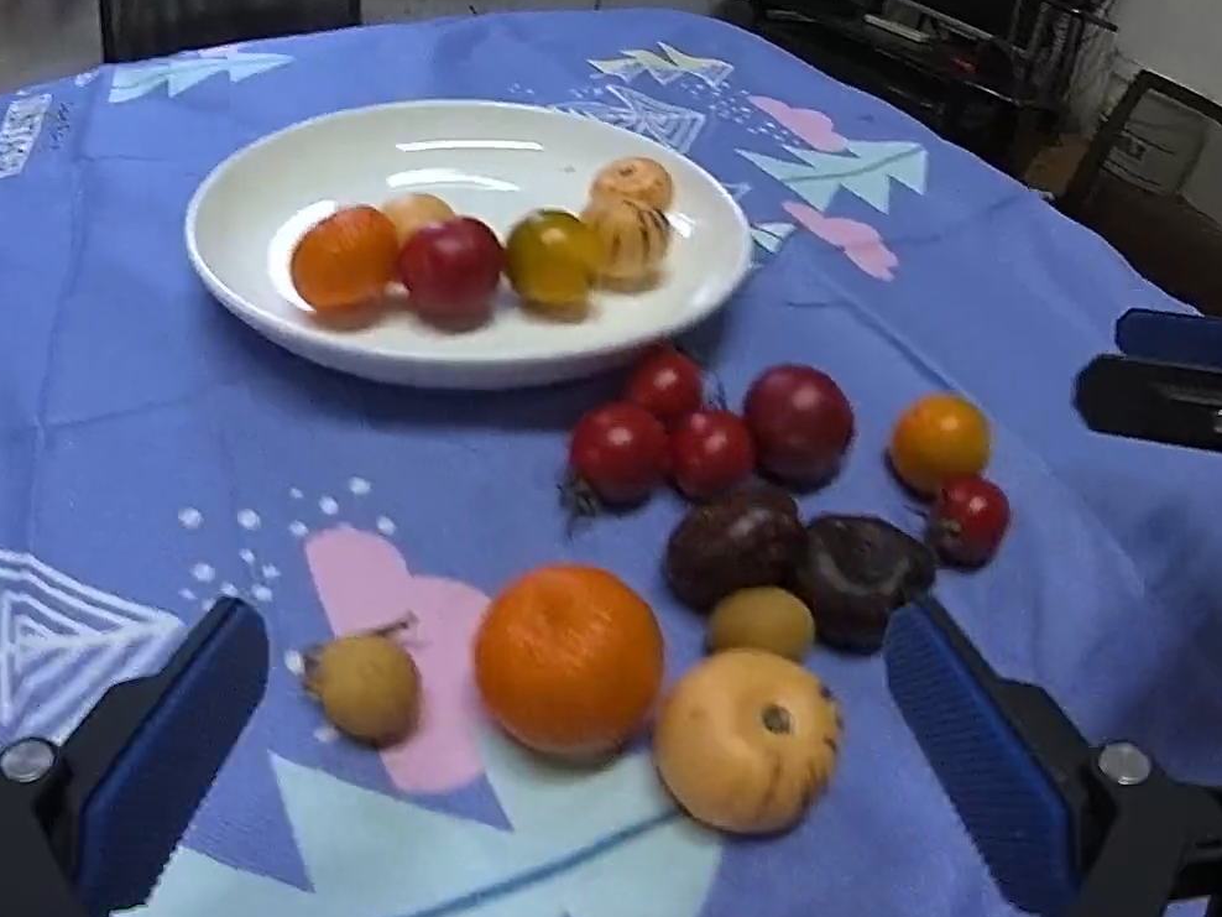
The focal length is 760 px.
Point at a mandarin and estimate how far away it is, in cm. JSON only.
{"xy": [568, 657], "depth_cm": 16.0}
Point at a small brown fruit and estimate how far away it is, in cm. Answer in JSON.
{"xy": [364, 687], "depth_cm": 16.2}
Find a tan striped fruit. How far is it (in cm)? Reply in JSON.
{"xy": [748, 739], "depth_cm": 15.2}
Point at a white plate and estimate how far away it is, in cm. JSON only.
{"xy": [277, 178], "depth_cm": 35.3}
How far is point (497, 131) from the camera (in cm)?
41.9
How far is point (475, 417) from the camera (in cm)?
26.1
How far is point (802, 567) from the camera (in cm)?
20.4
